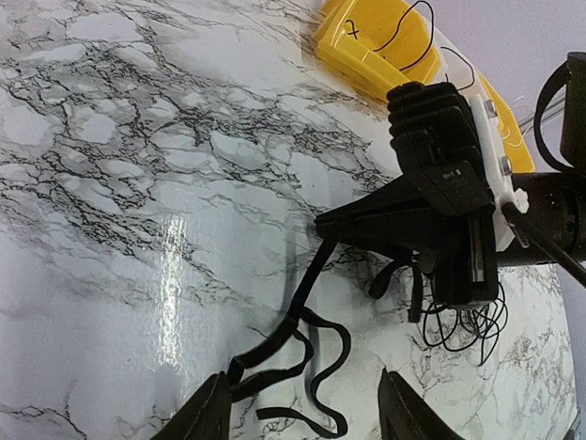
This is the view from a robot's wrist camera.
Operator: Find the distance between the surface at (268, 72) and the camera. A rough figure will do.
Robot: 25 cm
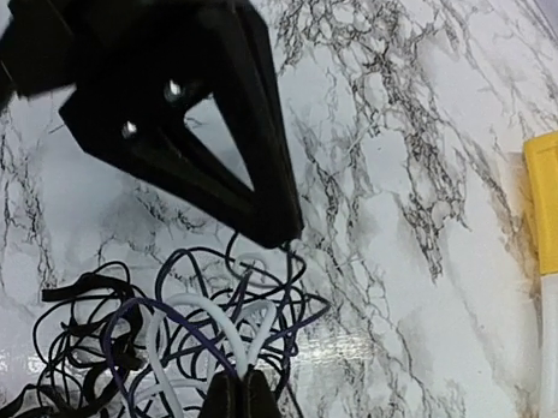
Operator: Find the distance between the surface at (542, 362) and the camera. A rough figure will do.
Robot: 26 cm
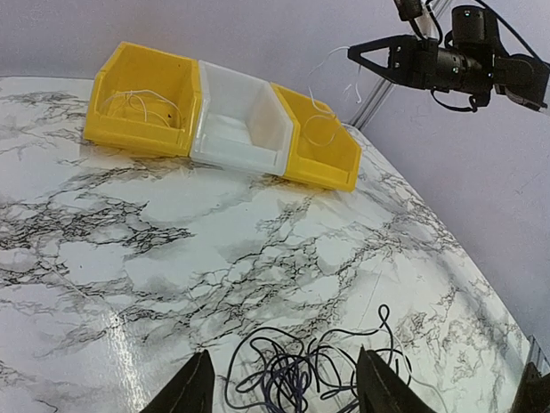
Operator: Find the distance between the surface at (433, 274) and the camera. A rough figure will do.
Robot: 42 cm
